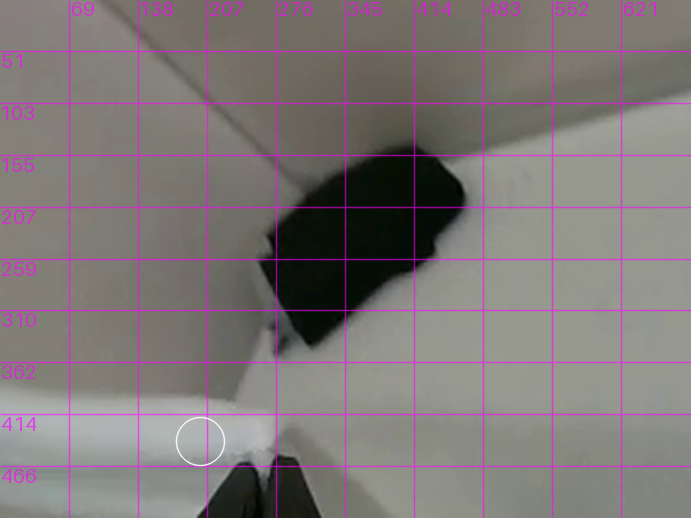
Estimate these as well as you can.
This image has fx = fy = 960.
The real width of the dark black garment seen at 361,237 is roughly 0.238 meters.
